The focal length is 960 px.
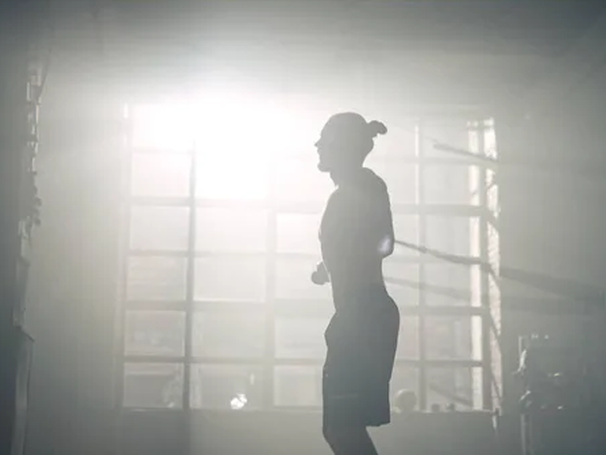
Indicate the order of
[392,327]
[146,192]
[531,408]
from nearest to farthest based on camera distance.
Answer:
1. [392,327]
2. [531,408]
3. [146,192]

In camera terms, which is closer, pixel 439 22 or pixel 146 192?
pixel 439 22

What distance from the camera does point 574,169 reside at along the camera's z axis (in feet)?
27.8

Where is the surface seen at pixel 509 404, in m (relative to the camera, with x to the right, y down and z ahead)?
(1.77, 1.52, 8.22)

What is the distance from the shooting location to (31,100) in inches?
198

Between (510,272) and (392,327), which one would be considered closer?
(392,327)

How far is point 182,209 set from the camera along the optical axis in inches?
352

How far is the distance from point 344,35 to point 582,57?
6.31 ft

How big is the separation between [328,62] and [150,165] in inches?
73.5

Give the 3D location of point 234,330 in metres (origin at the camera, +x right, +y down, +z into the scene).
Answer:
(-0.65, 0.97, 9.11)

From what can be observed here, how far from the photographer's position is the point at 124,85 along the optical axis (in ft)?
28.2

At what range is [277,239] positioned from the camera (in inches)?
343

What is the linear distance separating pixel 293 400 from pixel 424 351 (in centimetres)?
1825

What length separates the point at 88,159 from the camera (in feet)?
26.9

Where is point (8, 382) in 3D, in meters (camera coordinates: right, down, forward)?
(-1.36, 0.72, 4.45)

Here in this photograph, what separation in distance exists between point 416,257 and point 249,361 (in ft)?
5.86

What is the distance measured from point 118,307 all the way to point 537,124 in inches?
161

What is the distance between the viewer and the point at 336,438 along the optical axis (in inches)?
139

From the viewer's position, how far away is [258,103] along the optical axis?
9.00 meters

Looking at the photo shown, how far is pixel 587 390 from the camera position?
751 centimetres

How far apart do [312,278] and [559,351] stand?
4.26 metres

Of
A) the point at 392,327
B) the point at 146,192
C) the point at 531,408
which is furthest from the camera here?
the point at 146,192
